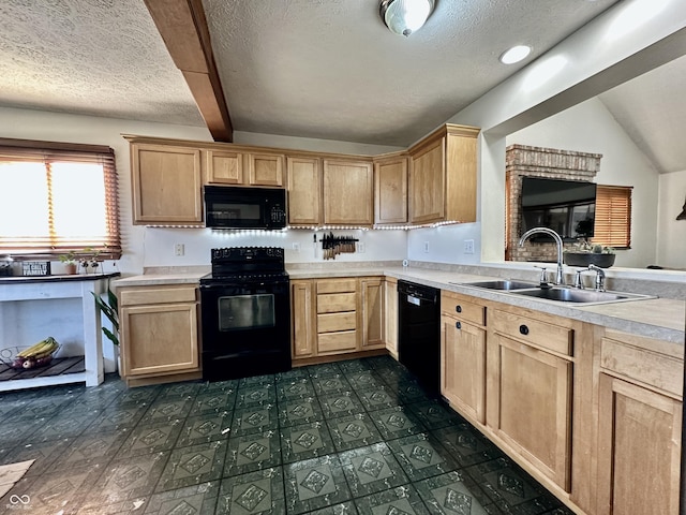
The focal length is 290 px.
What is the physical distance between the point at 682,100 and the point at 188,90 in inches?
226

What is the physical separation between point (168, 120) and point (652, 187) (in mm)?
6966

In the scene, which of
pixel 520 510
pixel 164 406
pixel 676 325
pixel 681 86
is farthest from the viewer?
pixel 681 86

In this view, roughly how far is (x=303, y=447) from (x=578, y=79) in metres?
2.71

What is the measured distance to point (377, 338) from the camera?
118 inches

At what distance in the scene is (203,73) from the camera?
5.90 feet

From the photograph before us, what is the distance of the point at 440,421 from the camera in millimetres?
1911

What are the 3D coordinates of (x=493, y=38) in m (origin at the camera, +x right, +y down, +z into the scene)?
(0.91, -1.32, 1.73)

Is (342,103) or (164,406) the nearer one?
(164,406)

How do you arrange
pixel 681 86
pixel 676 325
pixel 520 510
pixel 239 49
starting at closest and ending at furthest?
pixel 676 325 → pixel 520 510 → pixel 239 49 → pixel 681 86

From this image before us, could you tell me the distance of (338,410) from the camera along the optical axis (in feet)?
6.74

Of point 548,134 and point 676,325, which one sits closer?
point 676,325

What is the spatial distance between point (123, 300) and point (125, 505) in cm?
154

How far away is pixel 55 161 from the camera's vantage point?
2621 mm

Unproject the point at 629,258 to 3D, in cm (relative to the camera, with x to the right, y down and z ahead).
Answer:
(465, 1, 464)

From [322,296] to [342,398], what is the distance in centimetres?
95

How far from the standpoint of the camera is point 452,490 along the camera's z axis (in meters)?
1.37

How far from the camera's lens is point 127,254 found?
2861 mm

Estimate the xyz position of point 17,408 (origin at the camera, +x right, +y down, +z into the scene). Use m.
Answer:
(-2.41, 1.12, 2.12)

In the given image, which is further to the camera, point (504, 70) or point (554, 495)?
point (504, 70)

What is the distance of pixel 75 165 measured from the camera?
267cm

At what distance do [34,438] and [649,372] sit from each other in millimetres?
3137

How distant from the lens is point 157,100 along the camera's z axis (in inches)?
96.1
